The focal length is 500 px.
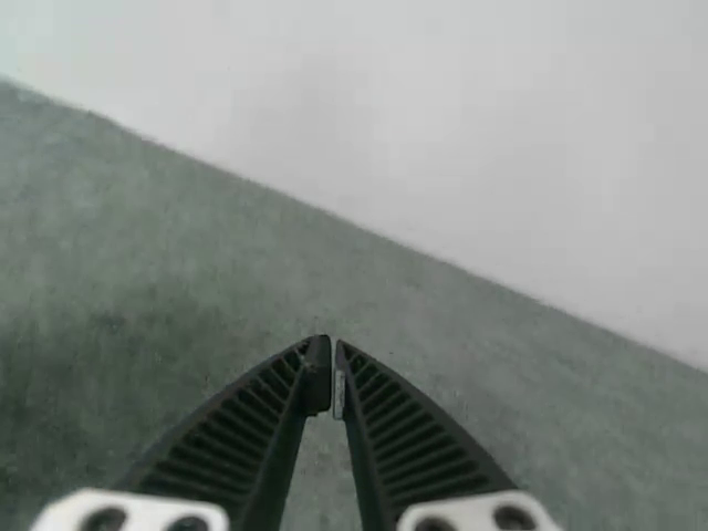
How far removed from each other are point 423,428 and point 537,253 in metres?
0.48

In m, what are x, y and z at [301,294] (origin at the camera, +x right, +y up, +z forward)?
(-0.062, -0.028, 0.480)

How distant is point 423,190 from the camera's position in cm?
52.4

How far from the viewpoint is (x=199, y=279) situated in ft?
1.50

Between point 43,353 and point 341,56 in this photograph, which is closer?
point 43,353

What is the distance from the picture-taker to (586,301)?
1.868ft

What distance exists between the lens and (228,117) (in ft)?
1.70

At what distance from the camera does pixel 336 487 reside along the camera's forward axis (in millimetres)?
385

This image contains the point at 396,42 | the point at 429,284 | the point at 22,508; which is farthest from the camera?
the point at 429,284

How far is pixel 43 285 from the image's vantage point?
412mm

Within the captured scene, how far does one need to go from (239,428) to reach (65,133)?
53.5 centimetres

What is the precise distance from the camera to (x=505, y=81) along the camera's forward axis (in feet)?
1.43

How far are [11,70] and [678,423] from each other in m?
0.80

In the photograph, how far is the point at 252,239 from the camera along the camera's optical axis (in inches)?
19.85

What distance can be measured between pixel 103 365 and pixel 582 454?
1.385ft

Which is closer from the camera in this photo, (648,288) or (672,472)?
(672,472)

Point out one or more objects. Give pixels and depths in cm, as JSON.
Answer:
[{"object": "grey table", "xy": [134, 254], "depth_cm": 45.4}]

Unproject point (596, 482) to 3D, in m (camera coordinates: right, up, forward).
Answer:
(0.208, -0.195, 0.450)
